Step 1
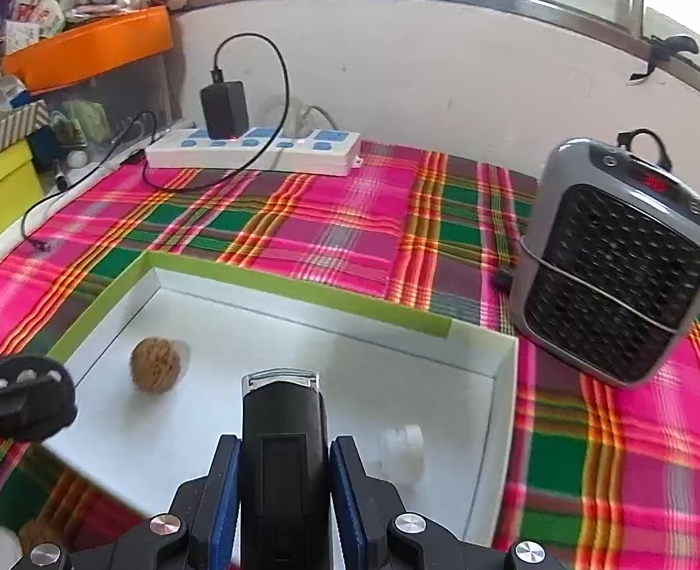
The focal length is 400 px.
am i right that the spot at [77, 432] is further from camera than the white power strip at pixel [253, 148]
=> no
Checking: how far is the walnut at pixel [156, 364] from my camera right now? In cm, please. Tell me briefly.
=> 19.2 centimetres or so.
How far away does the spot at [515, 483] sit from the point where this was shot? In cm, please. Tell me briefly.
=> 17.4 centimetres, roughly.
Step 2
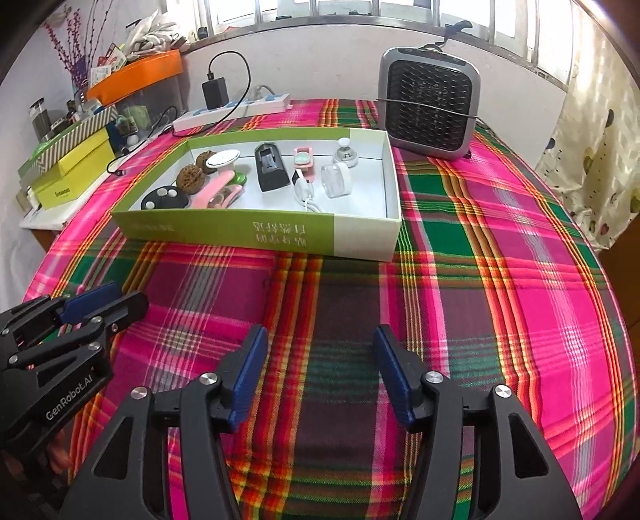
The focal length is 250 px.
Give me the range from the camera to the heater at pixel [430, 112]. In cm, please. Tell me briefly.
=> Close to 20.8 centimetres.
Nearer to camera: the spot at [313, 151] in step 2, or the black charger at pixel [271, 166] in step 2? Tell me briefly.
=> The black charger at pixel [271, 166] in step 2 is in front.
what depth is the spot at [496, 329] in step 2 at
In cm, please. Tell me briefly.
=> Approximately 11.9 centimetres.
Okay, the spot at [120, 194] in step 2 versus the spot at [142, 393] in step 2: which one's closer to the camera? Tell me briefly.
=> The spot at [142, 393] in step 2, by the look of it.
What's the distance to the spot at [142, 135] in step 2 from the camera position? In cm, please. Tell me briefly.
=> Roughly 43.2 centimetres from the viewpoint.
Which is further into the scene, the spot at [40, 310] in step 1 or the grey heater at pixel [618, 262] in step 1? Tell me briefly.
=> The spot at [40, 310] in step 1 lies farther out.
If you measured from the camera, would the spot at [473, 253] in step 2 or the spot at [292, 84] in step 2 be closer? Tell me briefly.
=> The spot at [473, 253] in step 2 is closest.
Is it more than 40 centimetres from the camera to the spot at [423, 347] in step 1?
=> no
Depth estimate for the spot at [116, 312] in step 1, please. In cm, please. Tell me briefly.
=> About 22.7 centimetres from the camera.
